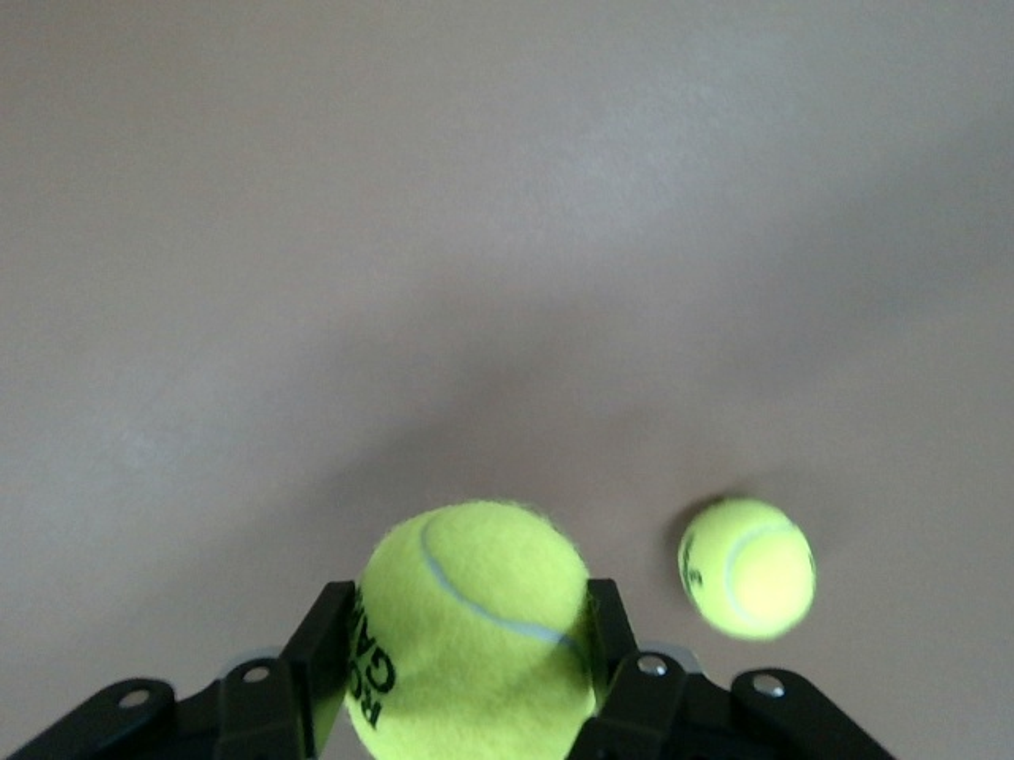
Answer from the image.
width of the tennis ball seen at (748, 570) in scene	65 millimetres.
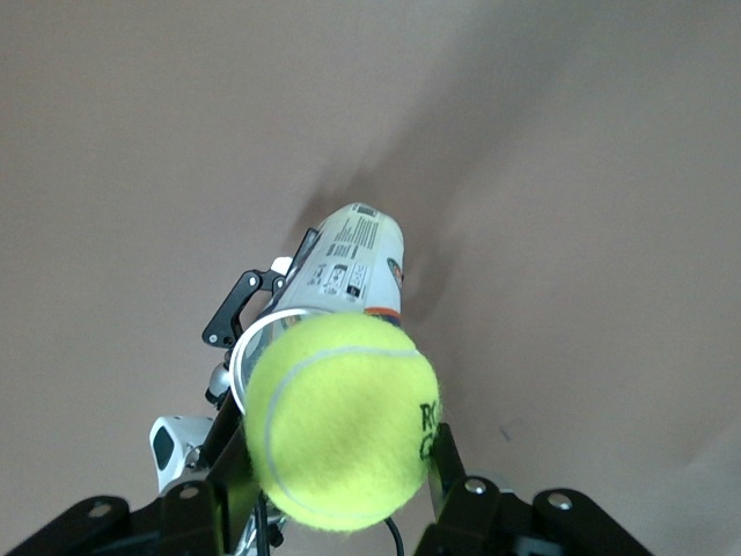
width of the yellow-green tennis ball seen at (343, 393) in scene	56 millimetres.
